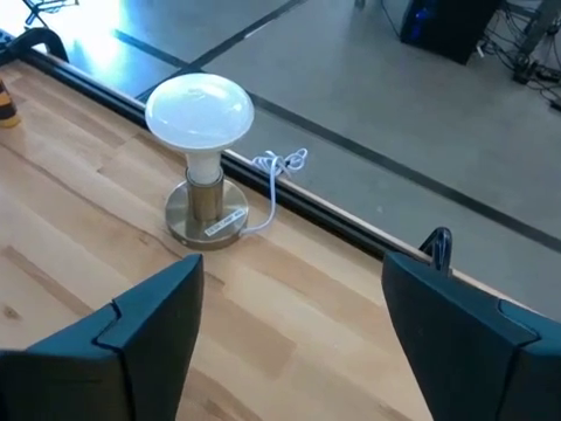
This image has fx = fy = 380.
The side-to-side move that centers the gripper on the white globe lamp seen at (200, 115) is 6.7 centimeters left.
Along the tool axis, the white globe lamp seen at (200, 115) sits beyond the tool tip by 23.2 centimeters.
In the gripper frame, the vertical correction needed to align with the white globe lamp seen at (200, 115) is 1.5 centimeters up.
